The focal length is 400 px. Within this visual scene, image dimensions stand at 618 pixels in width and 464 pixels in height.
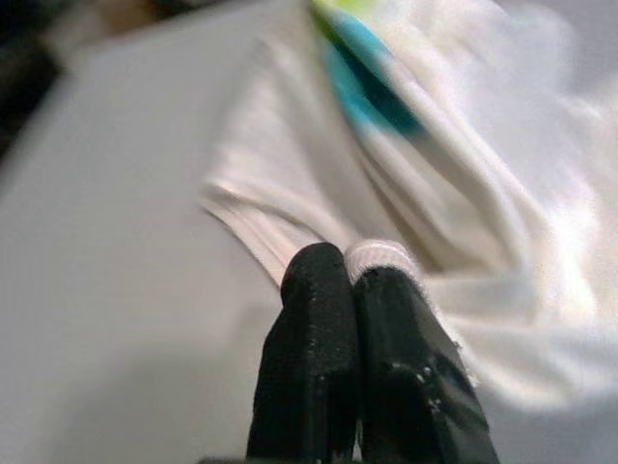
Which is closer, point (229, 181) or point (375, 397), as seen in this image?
point (375, 397)

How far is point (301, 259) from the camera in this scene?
0.276 ft

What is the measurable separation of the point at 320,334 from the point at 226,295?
0.414 ft

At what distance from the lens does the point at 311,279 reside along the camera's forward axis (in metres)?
0.07

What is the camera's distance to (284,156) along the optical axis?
220 mm

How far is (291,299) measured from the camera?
0.07 m

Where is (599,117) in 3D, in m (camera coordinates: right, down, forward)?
(0.146, -0.059, 0.197)

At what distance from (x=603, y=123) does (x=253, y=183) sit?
18.2cm

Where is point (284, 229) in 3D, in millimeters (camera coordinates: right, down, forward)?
(-14, -2, 206)

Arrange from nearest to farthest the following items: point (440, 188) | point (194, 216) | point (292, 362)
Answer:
point (292, 362), point (440, 188), point (194, 216)

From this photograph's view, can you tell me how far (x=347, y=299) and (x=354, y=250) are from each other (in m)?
0.02

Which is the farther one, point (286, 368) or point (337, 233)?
point (337, 233)

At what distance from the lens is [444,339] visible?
0.07 metres

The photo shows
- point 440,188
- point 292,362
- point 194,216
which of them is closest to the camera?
point 292,362

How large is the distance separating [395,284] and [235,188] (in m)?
0.17

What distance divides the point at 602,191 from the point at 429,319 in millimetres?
141

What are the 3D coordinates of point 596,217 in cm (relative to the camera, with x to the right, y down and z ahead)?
(11.1, -0.7, 15.2)

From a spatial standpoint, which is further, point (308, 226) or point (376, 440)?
point (308, 226)

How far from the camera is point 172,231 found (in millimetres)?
224

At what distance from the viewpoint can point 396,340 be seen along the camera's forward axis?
0.06 metres

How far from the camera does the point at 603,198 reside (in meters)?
0.16

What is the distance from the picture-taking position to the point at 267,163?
224 millimetres

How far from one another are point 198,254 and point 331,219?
72 millimetres
